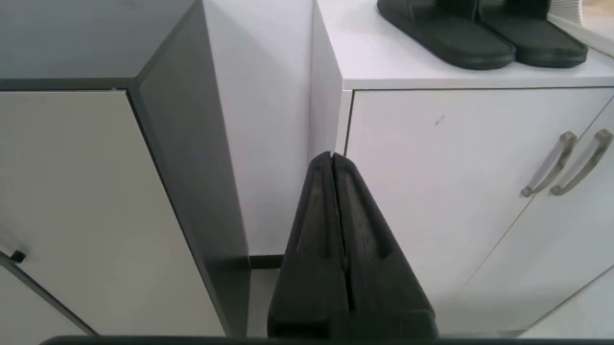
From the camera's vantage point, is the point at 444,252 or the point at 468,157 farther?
the point at 444,252

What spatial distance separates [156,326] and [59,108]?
40.2cm

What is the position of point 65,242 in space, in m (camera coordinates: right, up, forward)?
(-0.254, -0.070, 0.327)

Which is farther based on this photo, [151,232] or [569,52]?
[151,232]

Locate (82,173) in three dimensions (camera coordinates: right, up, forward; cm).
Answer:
(-18.8, 0.2, 26.2)

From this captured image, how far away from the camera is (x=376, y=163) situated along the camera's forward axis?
0.270 m

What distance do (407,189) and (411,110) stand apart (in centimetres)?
9.0

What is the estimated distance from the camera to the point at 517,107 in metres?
0.238

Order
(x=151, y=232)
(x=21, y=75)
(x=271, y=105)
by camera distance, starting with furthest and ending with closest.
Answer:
(x=271, y=105) > (x=151, y=232) > (x=21, y=75)

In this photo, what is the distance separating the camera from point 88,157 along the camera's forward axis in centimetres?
25.0

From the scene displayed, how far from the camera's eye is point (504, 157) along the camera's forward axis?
0.276 meters

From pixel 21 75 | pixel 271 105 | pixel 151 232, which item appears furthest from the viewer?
pixel 271 105

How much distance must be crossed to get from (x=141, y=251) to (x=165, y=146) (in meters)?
0.151

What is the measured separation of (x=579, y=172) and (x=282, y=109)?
35.6 centimetres

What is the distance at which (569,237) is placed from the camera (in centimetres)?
38.5

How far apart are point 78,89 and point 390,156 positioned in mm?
238

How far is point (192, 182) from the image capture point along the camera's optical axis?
33.7cm

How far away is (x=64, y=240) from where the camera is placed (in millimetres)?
323

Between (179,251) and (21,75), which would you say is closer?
(21,75)

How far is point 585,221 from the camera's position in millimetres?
363

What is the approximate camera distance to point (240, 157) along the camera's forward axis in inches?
20.97

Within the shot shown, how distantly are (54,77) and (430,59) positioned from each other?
27.3 cm

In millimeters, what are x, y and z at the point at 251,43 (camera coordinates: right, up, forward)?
(-70, 171, 401)
